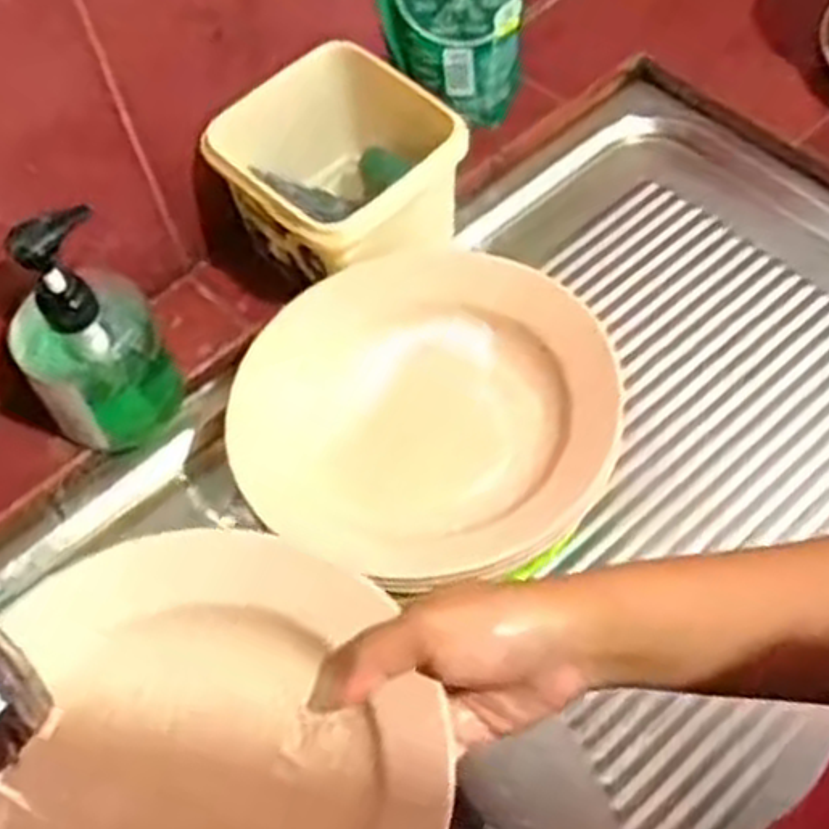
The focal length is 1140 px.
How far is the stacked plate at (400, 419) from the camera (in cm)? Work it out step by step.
Endpoints: (223, 426), (624, 424)
True span ≈ 24.1 cm
Span in the image = √((624 − 223)² + (426 − 424)²) = 401 px
Depth = focal length × true span / span in the image = 1140 × 24.1 / 401 = 68.5 cm
